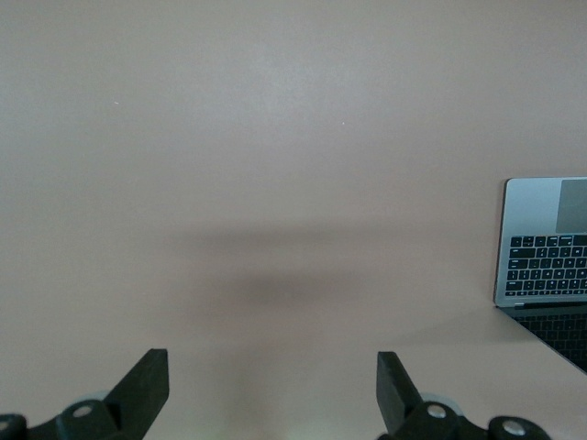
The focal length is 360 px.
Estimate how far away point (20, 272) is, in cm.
55.2
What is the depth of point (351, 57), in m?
0.498
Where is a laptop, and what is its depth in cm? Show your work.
Pixel: (541, 274)
Opposite edges: (540, 178), (540, 338)
Apparent size = 338 - 178 = 160 px
Physical size ≈ 23.7 cm
Depth = focal length · physical size / apparent size = 360 · 23.7 / 160 = 53.3 cm
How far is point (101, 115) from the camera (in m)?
0.507
